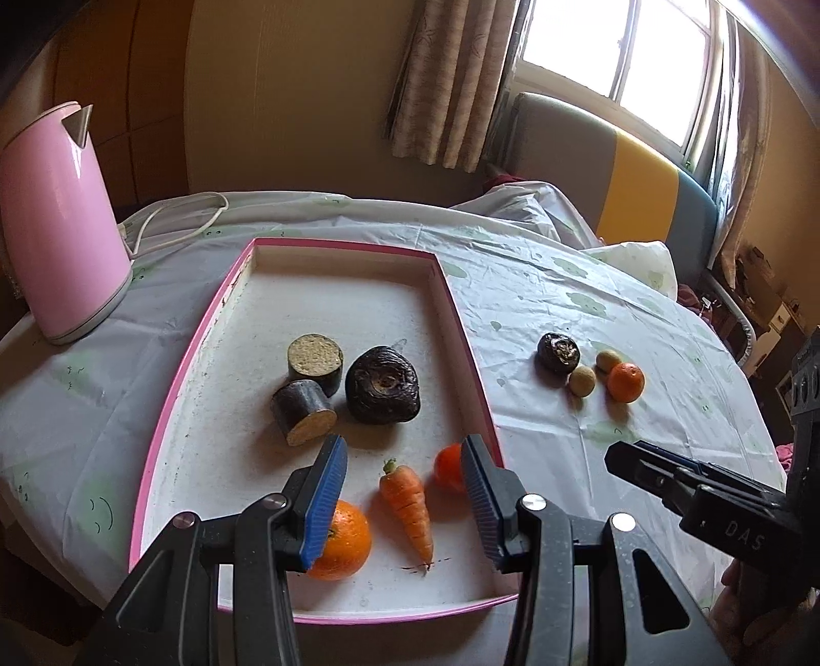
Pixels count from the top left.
Input: Suppose a calibration error shifted a marker from the tomato at (448, 477) to the small tan round fruit at (582, 378). In which direction is the shift, right or left?
A. right B. left
Output: A.
Input: In a depth visualization where nearer surfaces are drawn brighter, which would appear brighter, the tomato at (448, 477) or the small tan round fruit at (582, 378)?
A. the tomato B. the small tan round fruit
Output: A.
Input: Does reaching the tomato at (448, 477) with the camera take a longer move than reaching the small tan round fruit at (582, 378)?
A. yes B. no
Output: B.
Input: Measuring horizontal pixel position from the image's left edge, is the dark wrinkled fruit at (380, 382) nearer to that edge than the small tan round fruit at (582, 378)?
A. no B. yes
Output: B.
